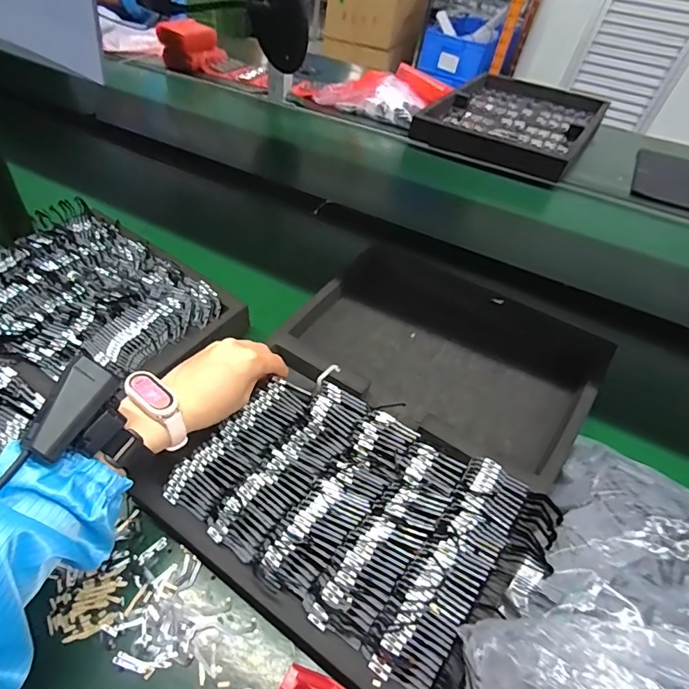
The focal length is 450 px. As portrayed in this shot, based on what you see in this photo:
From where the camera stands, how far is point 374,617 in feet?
0.99

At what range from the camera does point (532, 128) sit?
1.04m

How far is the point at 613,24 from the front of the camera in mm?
2394

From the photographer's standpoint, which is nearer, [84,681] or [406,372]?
[84,681]

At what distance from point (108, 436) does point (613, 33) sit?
113.40 inches

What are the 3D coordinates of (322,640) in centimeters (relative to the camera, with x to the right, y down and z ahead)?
(-1.5, 20.3, 28.4)

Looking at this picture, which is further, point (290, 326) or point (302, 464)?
point (290, 326)

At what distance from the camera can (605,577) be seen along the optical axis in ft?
1.07

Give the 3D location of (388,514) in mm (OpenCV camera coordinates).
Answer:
(33, 136, 347)

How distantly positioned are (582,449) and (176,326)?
417mm

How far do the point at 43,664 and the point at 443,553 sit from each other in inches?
12.13

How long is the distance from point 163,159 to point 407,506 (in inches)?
52.05

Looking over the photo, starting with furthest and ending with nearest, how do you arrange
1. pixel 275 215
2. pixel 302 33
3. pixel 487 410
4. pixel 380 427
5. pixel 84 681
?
pixel 275 215 → pixel 302 33 → pixel 487 410 → pixel 380 427 → pixel 84 681

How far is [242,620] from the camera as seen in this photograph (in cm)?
31.8

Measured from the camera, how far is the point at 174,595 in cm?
32.2

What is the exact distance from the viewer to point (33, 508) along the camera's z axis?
248 mm

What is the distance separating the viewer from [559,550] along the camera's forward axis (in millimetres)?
345

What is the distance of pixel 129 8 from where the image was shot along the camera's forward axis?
155.6 centimetres

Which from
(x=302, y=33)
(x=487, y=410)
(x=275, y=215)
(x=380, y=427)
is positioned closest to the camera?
(x=380, y=427)

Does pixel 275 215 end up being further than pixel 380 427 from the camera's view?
Yes

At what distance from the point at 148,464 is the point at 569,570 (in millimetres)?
345

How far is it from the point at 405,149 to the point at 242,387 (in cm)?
79.1

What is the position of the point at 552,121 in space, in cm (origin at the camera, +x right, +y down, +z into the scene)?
(42.3, -45.5, 109.5)
